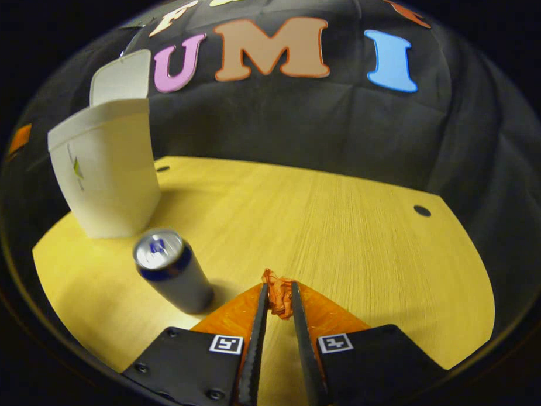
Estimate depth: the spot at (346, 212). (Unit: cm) 37.2 cm
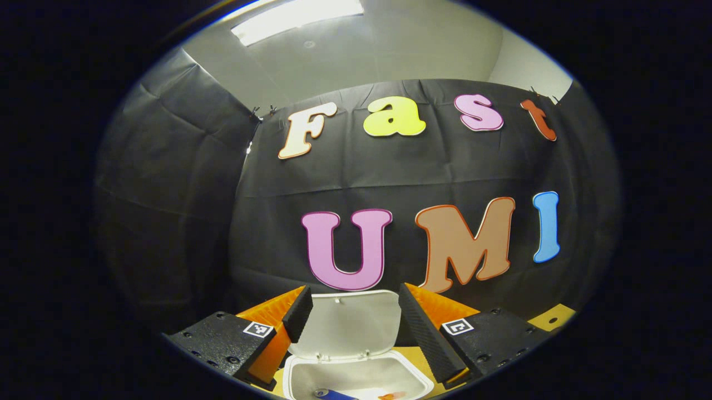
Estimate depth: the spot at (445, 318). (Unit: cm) 7.2 cm
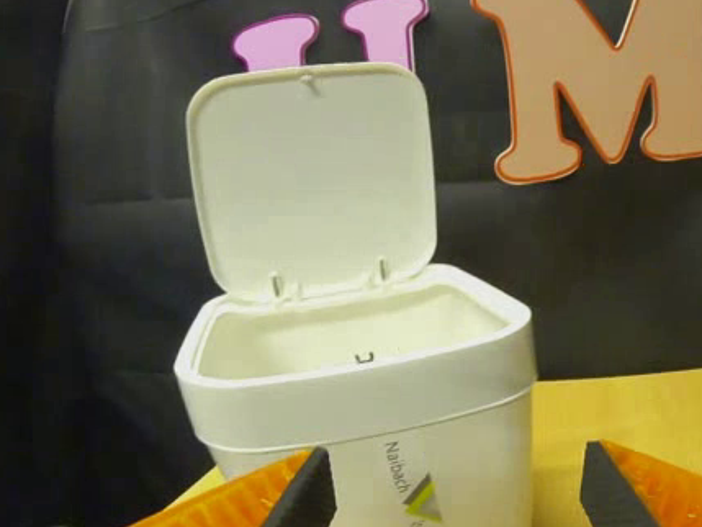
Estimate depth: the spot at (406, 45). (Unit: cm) 63.2 cm
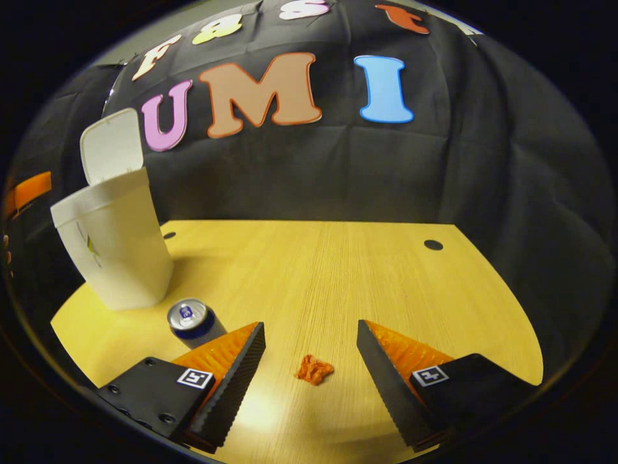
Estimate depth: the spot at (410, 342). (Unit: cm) 10.1 cm
